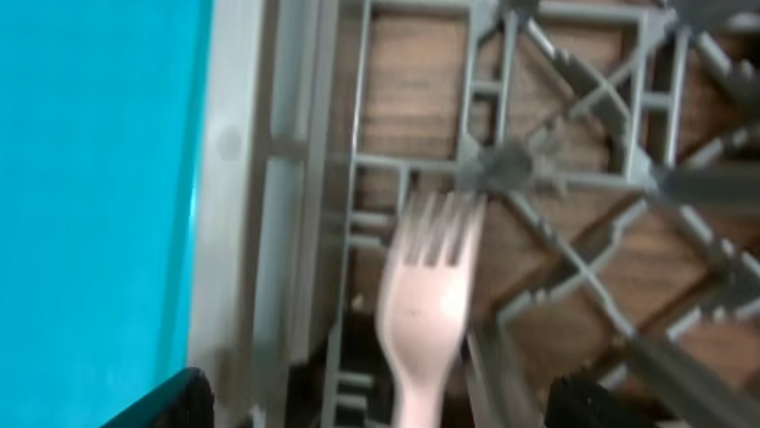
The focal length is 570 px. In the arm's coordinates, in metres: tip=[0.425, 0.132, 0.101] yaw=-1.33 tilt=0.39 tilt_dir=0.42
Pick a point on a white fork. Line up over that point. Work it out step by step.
White fork: pixel (420, 317)
Spot straight below the gripper: (392, 328)
Offset right in the image ~ 0.006 m
Offset up in the image ~ 0.003 m
Image right, in the arm's axes = (cos(yaw), sin(yaw)) = (cos(-1.33), sin(-1.33)) = (0.238, -0.971)
Image up, in the arm's axes = (-sin(yaw), cos(yaw)) = (0.971, 0.238)
Move = offset right * image right + offset up * image up = 0.006 * (0.238, -0.971) + 0.003 * (0.971, 0.238) = (0.004, -0.005) m
New position = tip + move = (0.425, 0.132) + (0.004, -0.005) = (0.429, 0.127) m
Distance to move = sqrt(0.004**2 + (-0.005)**2) = 0.006 m
Lined up already (within 0.02 m)? 0.006 < 0.02, so yes
